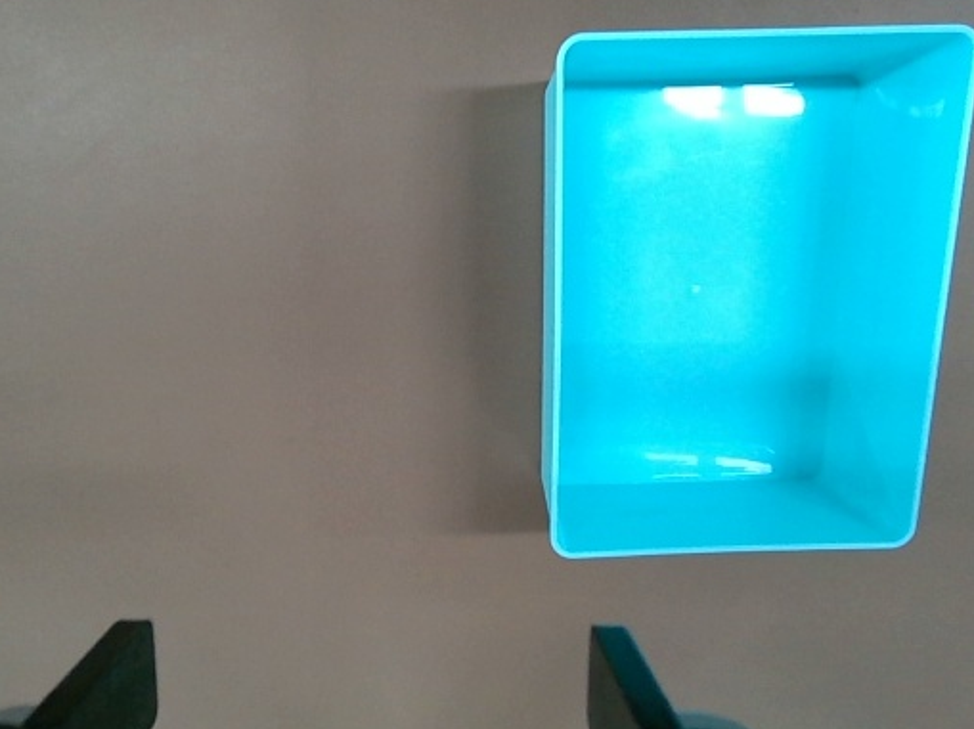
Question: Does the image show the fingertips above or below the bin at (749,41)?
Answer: below

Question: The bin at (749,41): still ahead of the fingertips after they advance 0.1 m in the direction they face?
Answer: yes

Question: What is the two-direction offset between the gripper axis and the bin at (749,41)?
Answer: right: 19.9 cm / up: 21.9 cm

